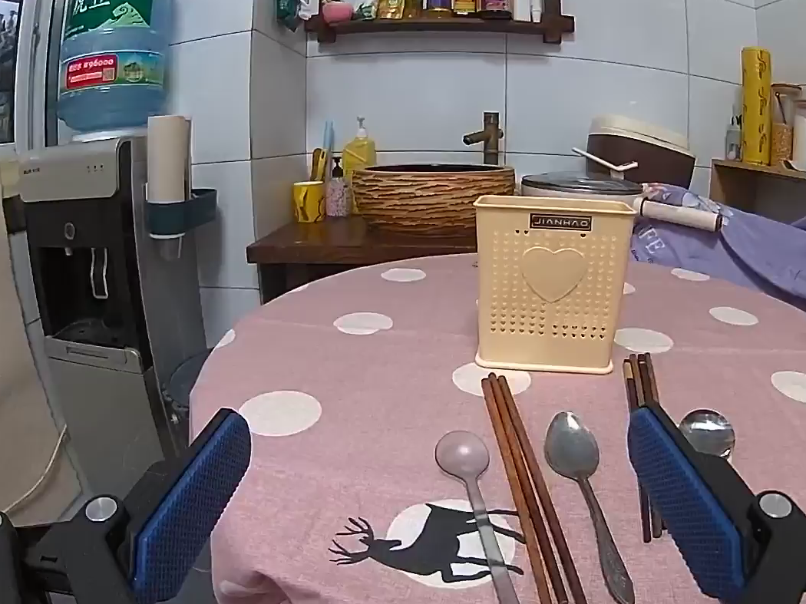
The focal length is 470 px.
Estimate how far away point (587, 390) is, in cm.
39.6
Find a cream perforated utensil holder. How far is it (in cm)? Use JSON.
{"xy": [549, 288], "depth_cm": 41.1}
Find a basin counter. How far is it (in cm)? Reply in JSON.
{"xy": [365, 238], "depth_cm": 101.2}
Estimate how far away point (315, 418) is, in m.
0.355
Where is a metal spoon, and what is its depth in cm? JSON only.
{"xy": [572, 448], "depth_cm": 29.3}
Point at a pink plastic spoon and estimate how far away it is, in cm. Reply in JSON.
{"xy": [484, 533], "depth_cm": 23.9}
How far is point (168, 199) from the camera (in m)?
0.779
